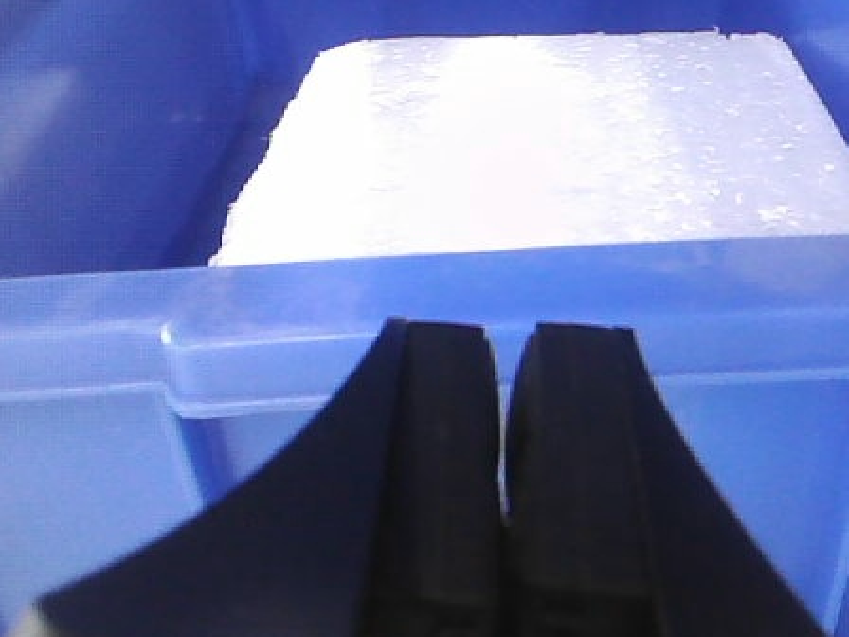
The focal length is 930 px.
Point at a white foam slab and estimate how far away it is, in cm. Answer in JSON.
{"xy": [559, 148], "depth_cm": 39.9}
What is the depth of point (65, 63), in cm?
35.3
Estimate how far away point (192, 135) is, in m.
0.480
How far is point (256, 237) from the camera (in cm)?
35.1
